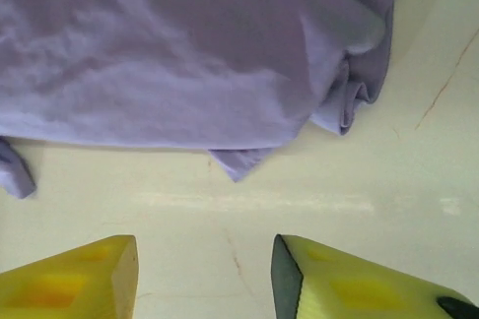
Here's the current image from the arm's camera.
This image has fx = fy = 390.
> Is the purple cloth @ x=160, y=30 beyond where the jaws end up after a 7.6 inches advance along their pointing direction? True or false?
false
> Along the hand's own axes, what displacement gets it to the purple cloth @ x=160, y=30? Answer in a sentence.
The gripper should go 0.9 inches to the left, 0.9 inches up and 5.0 inches forward.
